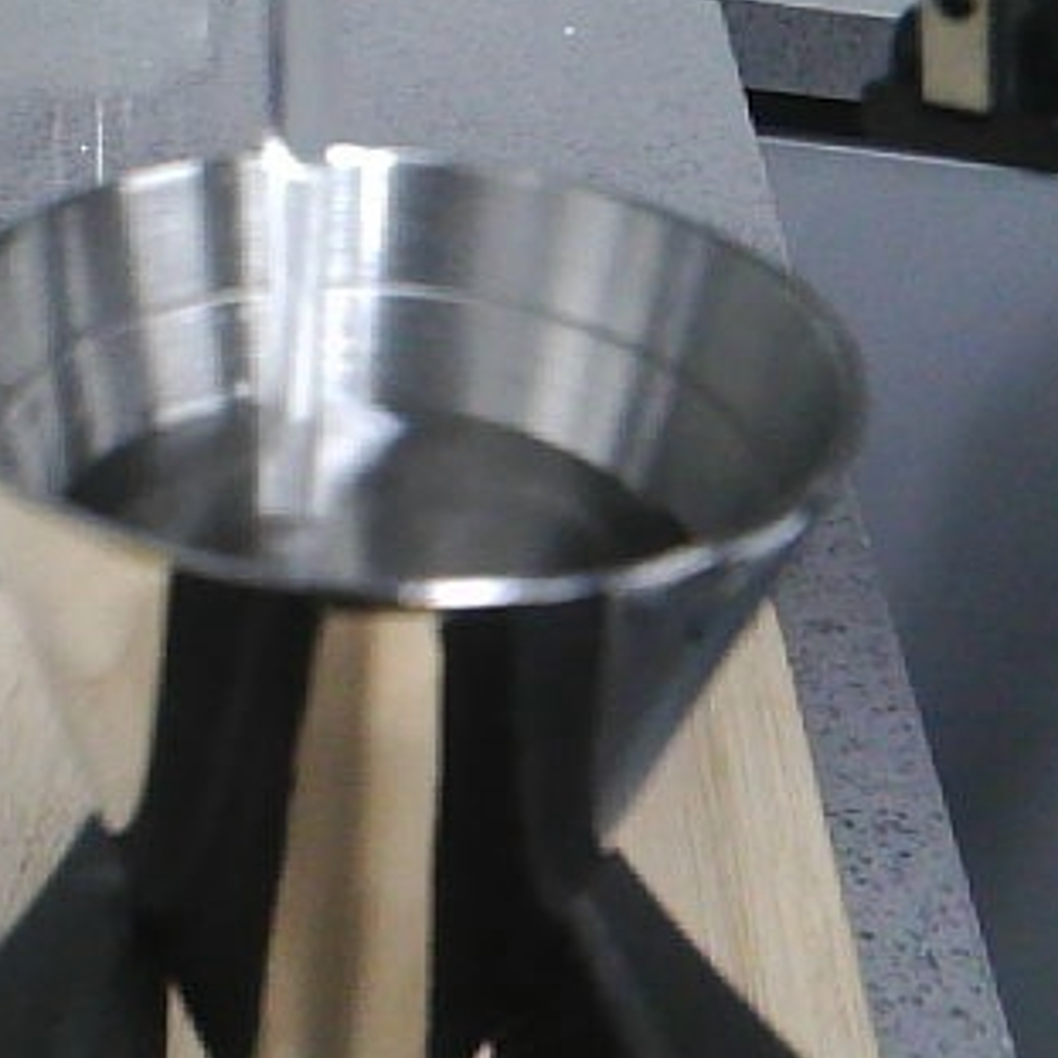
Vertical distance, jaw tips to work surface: 5.0 in
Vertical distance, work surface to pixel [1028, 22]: 7.1 in
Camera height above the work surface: 8.6 in
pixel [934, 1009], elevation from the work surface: 0.0 in
